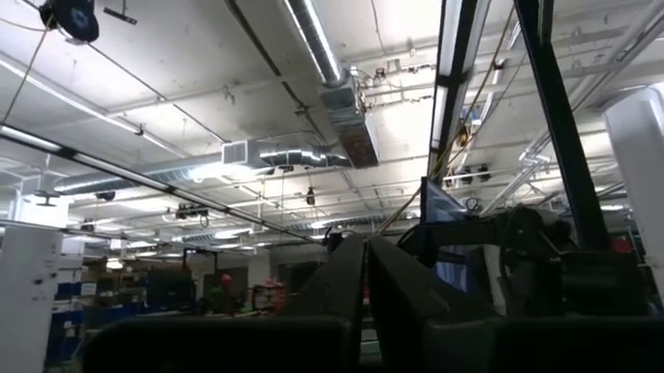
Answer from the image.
When you look at this picture and think about how far things are from the camera, which would you say is nearer, the spot at (197, 230) or the spot at (477, 24)?
Answer: The spot at (477, 24).
When you look at this picture and think about how far things are from the camera, which would you say is nearer, the spot at (598, 53) or the spot at (551, 189)?
Answer: The spot at (598, 53).
When you look at this picture and think about how far things are from the camera, which would you say is nearer, the spot at (123, 136) or the spot at (153, 205)?
Answer: The spot at (123, 136).
How far is the spot at (16, 198) from where the picture was taken? A rough figure will do.
Answer: 4.1 m.
Measure the straight-line distance from the spot at (153, 205) to the spot at (598, 53). A rough figure will do.
Answer: 5.4 m.
Taking depth into account, what's the distance between the spot at (197, 230) and the spot at (477, 24)? A rough figure will do.
Answer: 4.7 m.
